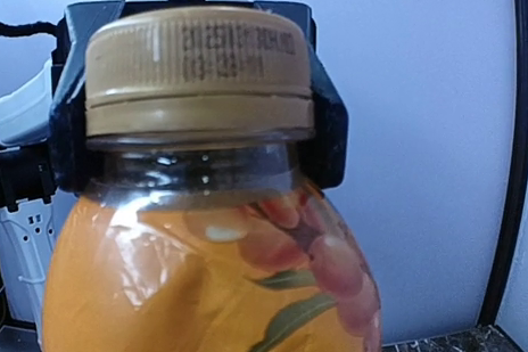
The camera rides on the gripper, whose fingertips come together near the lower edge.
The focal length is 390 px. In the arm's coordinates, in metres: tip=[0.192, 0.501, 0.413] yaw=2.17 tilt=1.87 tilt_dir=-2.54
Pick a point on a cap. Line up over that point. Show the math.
Cap: pixel (179, 74)
Where the gripper would land: below the picture
Gap right in the picture ≈ -0.007 m
Gap up in the picture ≈ -0.026 m (measured parallel to the ground, though from here the point appears above the landing spot)
Picture right, in the arm's axes = (cos(yaw), sin(yaw)) = (cos(2.17), sin(2.17)) = (-0.564, 0.826)
Picture up, in the arm's axes = (-sin(yaw), cos(yaw)) = (-0.826, -0.564)
Move = gap right × picture right + gap up × picture up = -0.007 × (-0.564, 0.826) + (-0.026) × (-0.826, -0.564) = (0.025, 0.009) m
Target = tip + move = (0.192, 0.501) + (0.025, 0.009) = (0.217, 0.510) m
Length of the move = √(0.025² + 0.009²) = 0.027 m
Lined up before moving (within 0.02 m)? 0.027 ≥ 0.02, so no
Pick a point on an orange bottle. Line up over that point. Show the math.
Orange bottle: pixel (212, 286)
Where the gripper would land: below the picture
Gap right in the picture ≈ -0.001 m
Gap up in the picture ≈ -0.033 m (measured parallel to the ground, though from here the point appears above the landing spot)
Picture right, in the arm's axes = (cos(yaw), sin(yaw)) = (cos(2.17), sin(2.17)) = (-0.564, 0.826)
Picture up, in the arm's axes = (-sin(yaw), cos(yaw)) = (-0.826, -0.564)
Move = gap right × picture right + gap up × picture up = -0.001 × (-0.564, 0.826) + (-0.033) × (-0.826, -0.564) = (0.028, 0.018) m
Target = tip + move = (0.192, 0.501) + (0.028, 0.018) = (0.220, 0.519) m
Length of the move = √(0.028² + 0.018²) = 0.033 m
Lined up before moving (within 0.02 m)? 0.033 ≥ 0.02, so no
